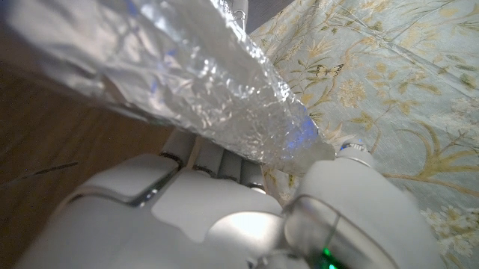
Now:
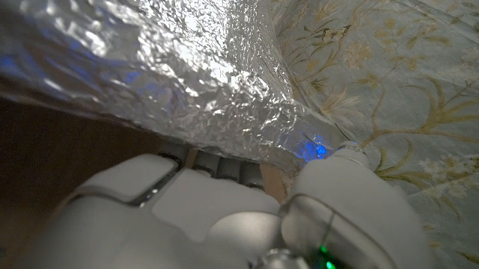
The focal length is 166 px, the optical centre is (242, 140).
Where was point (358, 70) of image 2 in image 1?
[352, 109]
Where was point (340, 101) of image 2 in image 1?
[335, 138]
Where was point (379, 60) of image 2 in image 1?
[373, 101]
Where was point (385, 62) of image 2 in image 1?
[378, 103]
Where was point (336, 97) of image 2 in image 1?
[331, 134]
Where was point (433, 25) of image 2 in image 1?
[422, 73]
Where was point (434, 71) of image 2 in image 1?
[427, 117]
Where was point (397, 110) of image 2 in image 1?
[393, 153]
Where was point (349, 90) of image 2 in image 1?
[344, 127]
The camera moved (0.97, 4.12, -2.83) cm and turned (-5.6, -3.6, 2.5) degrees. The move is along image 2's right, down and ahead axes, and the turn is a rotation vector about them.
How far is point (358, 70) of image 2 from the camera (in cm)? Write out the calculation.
Match in image 1: (352, 109)
Lens distortion: small, but non-square pixels can throw off triangulation
Depth by eye ≈ 46.4 cm
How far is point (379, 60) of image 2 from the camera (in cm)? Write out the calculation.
Match in image 1: (373, 101)
Lens distortion: small, but non-square pixels can throw off triangulation
Depth by eye ≈ 43.8 cm
